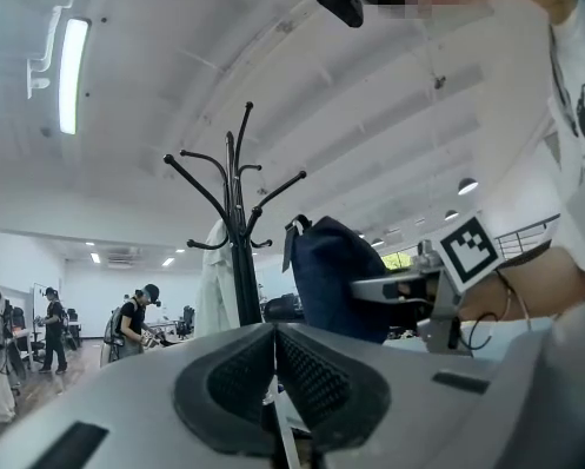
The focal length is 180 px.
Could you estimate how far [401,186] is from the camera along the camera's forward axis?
4623 millimetres

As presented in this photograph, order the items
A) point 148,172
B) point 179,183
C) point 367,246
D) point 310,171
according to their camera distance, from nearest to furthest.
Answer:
point 367,246 → point 148,172 → point 179,183 → point 310,171

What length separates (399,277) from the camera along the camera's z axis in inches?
7.85

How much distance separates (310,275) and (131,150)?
3.19 meters

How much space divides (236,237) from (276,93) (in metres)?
2.44

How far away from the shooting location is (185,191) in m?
2.93

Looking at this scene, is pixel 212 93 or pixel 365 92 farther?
pixel 365 92

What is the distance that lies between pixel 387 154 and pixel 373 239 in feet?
11.26

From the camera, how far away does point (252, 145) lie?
108.37 inches

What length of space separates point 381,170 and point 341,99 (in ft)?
7.49

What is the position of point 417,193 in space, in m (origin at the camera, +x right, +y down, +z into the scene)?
(3.893, -1.236, 4.965)

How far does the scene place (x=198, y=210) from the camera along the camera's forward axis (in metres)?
3.11

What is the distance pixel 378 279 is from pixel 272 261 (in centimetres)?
546.8

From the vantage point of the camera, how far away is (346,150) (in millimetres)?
3252

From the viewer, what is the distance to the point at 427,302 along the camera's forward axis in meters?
0.18

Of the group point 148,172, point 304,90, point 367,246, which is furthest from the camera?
point 148,172

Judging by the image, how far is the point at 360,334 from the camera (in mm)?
225

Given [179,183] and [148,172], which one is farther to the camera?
[179,183]

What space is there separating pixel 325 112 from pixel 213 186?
2.48 meters

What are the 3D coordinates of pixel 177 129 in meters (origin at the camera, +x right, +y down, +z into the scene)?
(-1.534, -1.454, 1.897)

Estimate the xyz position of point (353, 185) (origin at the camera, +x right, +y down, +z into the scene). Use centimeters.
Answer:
(157.4, -123.7, 439.3)

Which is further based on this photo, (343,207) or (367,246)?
(343,207)

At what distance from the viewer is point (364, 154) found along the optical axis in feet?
11.57
